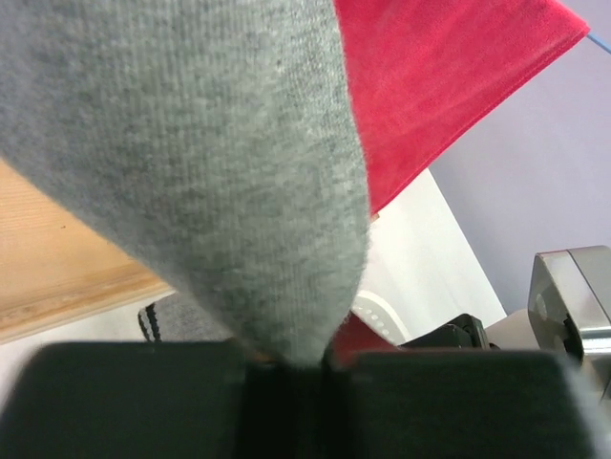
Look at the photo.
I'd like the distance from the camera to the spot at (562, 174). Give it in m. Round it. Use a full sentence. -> From the lens, the spot at (562, 174) is about 0.68 m away.
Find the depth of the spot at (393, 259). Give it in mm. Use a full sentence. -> The spot at (393, 259) appears at a camera distance of 631 mm.
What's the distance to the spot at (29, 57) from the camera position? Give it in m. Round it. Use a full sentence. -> The spot at (29, 57) has a depth from the camera of 0.07 m.
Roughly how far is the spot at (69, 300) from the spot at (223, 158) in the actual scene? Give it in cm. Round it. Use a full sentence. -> From the spot at (69, 300) to the spot at (223, 158) it is 31 cm.
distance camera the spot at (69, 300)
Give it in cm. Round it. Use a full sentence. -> The estimated depth of the spot at (69, 300) from the camera is 31 cm.
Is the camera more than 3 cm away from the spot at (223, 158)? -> yep
